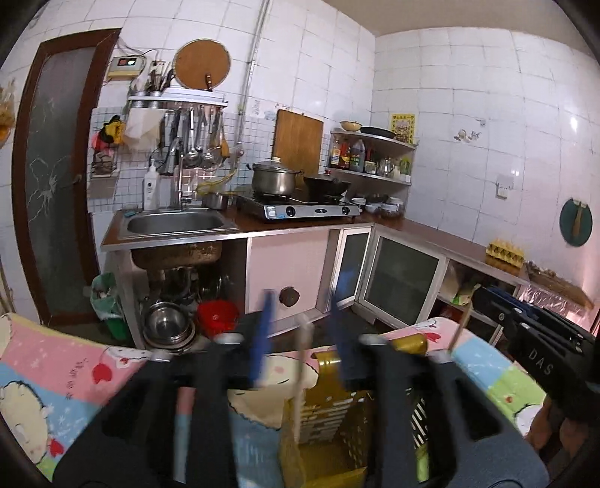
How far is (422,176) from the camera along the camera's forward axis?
170.8 centimetres

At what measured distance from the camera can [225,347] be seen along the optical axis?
0.255 ft

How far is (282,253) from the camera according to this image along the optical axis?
117.8 cm

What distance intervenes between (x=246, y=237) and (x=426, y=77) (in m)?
2.03

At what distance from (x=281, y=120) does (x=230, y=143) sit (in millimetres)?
404

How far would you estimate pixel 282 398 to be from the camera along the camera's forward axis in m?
0.25

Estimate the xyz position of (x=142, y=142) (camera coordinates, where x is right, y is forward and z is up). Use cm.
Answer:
(-78.6, 88.6, 48.4)

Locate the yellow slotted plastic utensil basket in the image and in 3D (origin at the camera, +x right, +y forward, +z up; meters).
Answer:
[330, 420], at (0.029, 0.170, -0.173)

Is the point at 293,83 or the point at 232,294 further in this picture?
the point at 293,83

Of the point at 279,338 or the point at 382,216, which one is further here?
the point at 382,216

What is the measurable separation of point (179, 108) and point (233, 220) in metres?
0.71

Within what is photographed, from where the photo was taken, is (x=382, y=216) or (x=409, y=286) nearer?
(x=409, y=286)

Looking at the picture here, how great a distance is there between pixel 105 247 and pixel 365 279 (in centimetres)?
153.7

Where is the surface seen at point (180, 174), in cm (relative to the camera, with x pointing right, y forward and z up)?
(-63.8, 109.1, 34.6)

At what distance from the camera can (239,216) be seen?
1.19 metres

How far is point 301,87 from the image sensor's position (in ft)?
4.85

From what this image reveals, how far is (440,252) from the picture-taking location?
114.8 centimetres

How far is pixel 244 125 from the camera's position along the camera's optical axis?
1.32 metres
